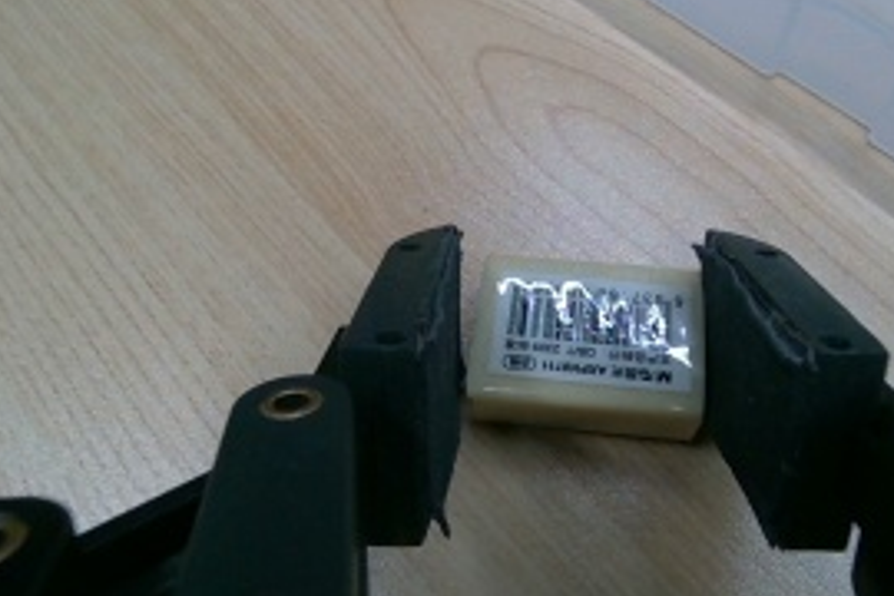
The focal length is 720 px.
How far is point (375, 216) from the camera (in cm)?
12.5
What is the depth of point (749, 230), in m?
0.122
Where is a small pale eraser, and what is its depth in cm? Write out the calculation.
Pixel: (587, 329)
Edge pixels: (474, 339), (701, 356)
Apparent span = √((701 - 474)² + (356 - 339)²) = 228 px
Physical span ≈ 2.8 cm
Distance = focal length · physical span / apparent span = 720 · 2.8 / 228 = 8.8 cm
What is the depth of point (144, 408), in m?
0.107
